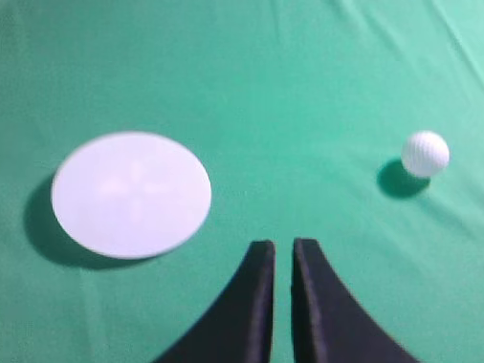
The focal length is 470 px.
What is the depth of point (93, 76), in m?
0.475
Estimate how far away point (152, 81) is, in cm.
48.0
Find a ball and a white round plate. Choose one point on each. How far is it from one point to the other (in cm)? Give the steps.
Ball: pixel (426, 154), depth ≈ 40.0 cm
White round plate: pixel (130, 192), depth ≈ 37.4 cm
Difference across the image ≈ 24.4 cm
Depth difference = 40.0 - 37.4 = 2.6 cm
Straight-line distance = √(difference across the image² + depth difference²) = √(24.4² + 2.6²) = 24.5 cm
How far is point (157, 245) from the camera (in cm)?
34.8
